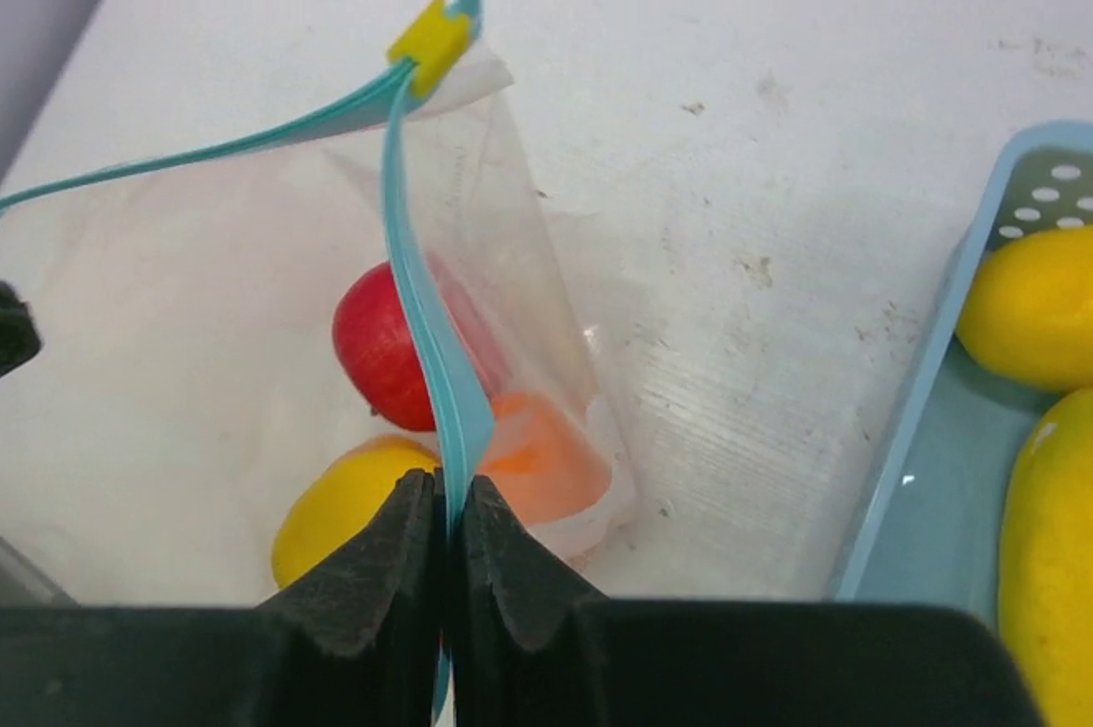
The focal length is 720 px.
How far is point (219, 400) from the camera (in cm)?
43.8
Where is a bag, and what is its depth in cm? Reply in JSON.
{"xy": [131, 458], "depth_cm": 45.3}
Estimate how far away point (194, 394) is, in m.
0.445
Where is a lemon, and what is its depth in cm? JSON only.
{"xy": [1060, 326], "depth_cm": 25.8}
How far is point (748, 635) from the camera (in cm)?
3.3
